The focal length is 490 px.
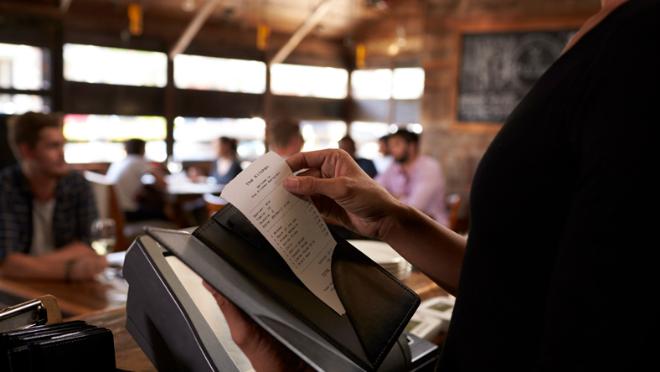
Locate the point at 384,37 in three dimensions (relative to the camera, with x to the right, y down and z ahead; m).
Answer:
(0.91, -2.46, 8.08)

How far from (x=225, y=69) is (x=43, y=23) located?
256 cm

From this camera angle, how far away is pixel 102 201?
4.05 meters

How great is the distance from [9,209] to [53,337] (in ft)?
5.86

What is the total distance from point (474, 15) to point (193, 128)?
4.18 meters

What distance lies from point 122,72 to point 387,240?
6513mm

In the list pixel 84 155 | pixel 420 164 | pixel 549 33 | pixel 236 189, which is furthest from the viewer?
pixel 84 155

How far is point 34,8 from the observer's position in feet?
17.7

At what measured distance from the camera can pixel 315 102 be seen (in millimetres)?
8625

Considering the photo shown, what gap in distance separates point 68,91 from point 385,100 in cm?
486

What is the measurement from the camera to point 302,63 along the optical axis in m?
8.21

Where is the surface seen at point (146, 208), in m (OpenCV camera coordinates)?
(-1.87, 0.23, 4.98)

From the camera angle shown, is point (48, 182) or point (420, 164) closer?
point (48, 182)

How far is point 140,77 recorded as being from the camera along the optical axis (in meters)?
6.64

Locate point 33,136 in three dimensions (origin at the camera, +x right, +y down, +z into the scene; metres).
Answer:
(-1.32, -0.22, 2.16)

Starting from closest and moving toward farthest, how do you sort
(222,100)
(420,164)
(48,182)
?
(48,182) → (420,164) → (222,100)

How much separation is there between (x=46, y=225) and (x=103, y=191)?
200cm

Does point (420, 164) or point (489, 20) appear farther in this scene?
point (489, 20)

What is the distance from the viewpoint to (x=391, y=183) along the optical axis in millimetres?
4426

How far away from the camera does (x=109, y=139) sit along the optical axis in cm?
645

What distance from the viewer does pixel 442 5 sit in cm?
579

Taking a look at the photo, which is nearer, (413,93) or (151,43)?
(151,43)

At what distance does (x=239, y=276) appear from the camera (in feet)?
2.01
